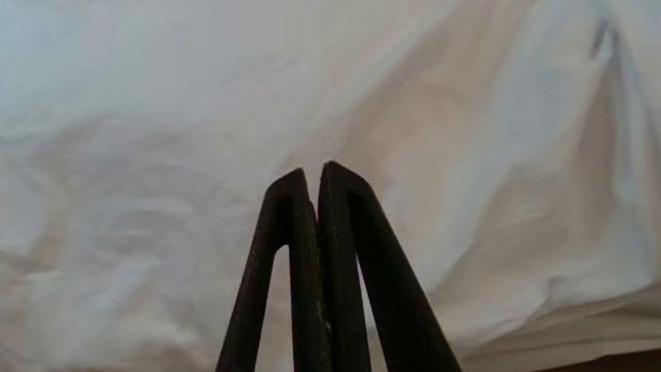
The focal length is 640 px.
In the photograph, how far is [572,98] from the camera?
33.6cm

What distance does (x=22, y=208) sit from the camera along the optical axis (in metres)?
0.394

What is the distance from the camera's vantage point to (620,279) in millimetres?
319

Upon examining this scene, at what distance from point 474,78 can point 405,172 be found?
0.233 feet

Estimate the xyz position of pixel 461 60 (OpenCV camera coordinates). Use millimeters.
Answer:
(74, -72, 381)

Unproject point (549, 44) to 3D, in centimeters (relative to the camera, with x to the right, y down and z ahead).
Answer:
(11.5, -7.5, 35.9)

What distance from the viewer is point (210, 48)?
0.386 metres

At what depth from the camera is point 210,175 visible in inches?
14.07

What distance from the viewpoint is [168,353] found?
1.203 ft

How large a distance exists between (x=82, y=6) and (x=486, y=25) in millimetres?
266

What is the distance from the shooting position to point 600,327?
0.534 meters

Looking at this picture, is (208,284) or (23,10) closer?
(208,284)

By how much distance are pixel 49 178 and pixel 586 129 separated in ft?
1.024

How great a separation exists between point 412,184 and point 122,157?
17.2 cm

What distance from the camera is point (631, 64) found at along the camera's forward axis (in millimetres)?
324

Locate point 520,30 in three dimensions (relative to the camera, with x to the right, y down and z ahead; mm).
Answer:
(107, -89, 383)

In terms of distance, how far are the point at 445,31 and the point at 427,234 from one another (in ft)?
0.398

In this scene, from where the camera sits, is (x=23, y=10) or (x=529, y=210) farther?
(x=23, y=10)

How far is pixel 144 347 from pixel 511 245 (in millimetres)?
217

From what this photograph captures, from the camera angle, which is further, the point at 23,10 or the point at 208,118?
the point at 23,10

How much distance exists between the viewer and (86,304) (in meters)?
0.384
